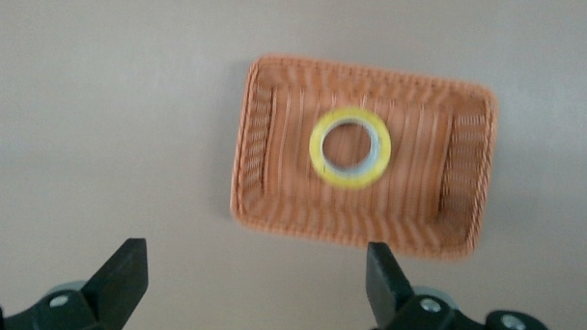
Need the vertical delta between the gripper's pointing axis and the basket @ (258,136) in gripper coordinates. (Unit: millimetres)
=> up by 5
I need to line up with the tape @ (349,148). How far sideways (millimetres)?
=> right by 115
I need the approach-axis distance from the fingertips to the tape @ (349,148). (Unit: millimetres) Leave out the unit.
=> 408
The basket @ (258,136) — depth (millimetres)? Leave out the unit.
=> 552
